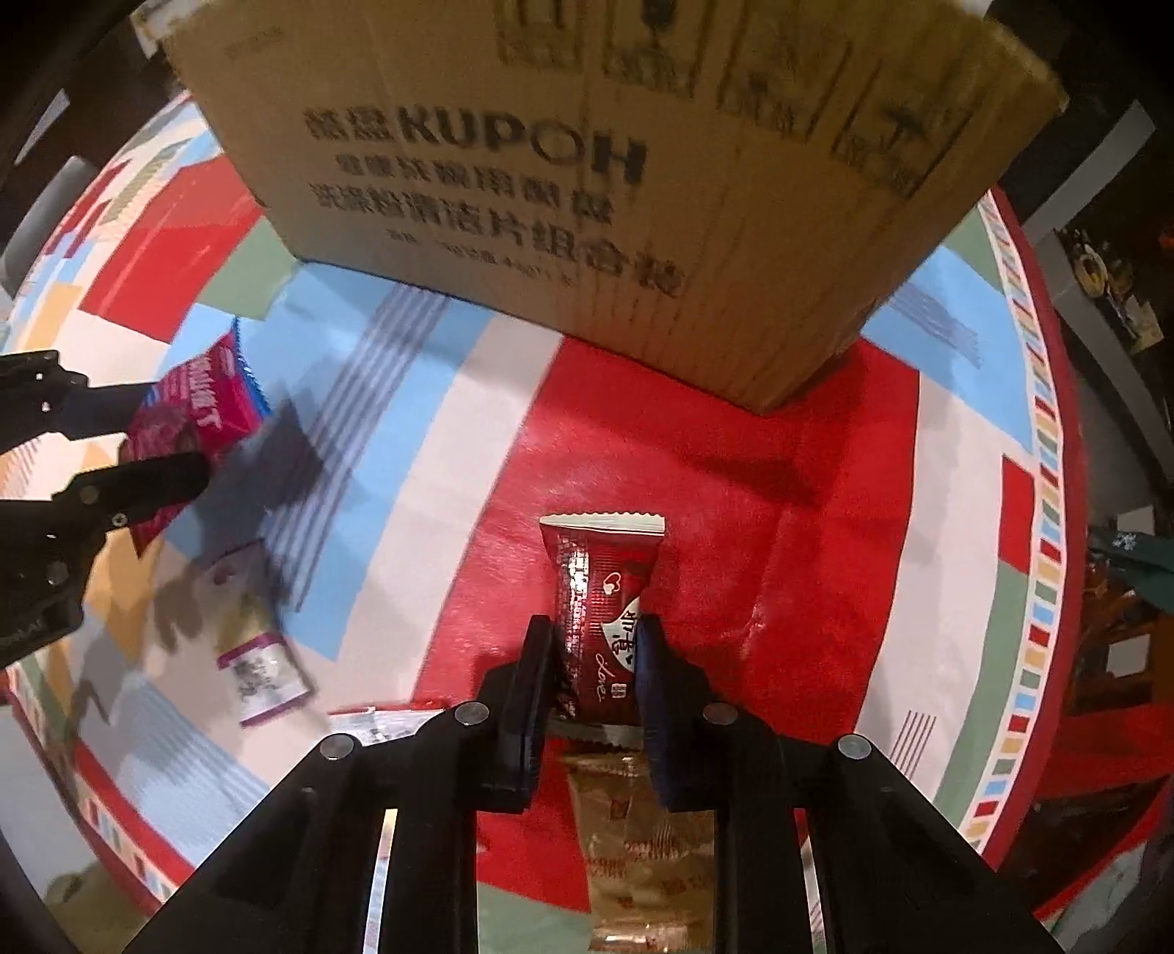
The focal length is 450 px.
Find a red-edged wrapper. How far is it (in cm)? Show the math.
Position in the image: (601, 555)
Edge pixels: (602, 514), (602, 723)
Size in the image = 723 - 514 = 209 px
Real size ~ 5.6 cm
Depth = focal length * real size / size in the image = 450 * 5.6 / 209 = 12.1 cm
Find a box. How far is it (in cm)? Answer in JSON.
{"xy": [698, 190], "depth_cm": 7.5}
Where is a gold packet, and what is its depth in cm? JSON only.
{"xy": [650, 859], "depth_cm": 9.4}
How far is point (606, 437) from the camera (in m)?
0.155
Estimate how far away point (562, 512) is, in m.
0.149
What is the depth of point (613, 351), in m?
0.158
